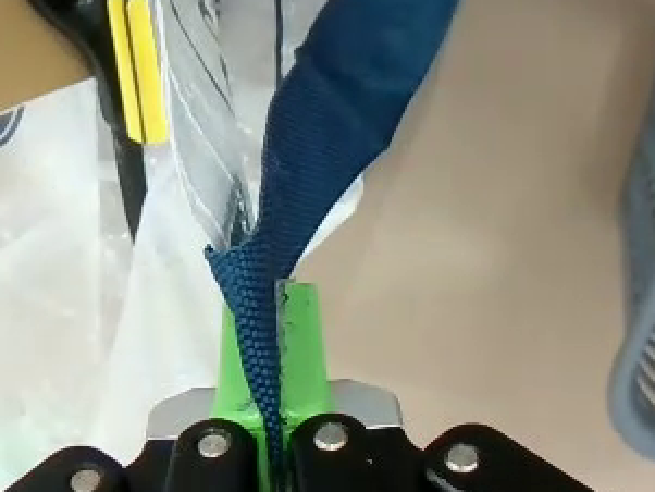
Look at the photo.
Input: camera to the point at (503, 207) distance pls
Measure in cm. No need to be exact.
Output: 32 cm
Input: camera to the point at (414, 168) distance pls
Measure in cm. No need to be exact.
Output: 33 cm
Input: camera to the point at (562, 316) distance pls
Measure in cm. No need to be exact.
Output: 33 cm
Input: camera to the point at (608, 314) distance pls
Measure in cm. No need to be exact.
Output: 33 cm
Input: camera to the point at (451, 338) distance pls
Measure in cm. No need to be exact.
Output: 35 cm
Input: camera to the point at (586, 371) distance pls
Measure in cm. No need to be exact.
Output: 34 cm
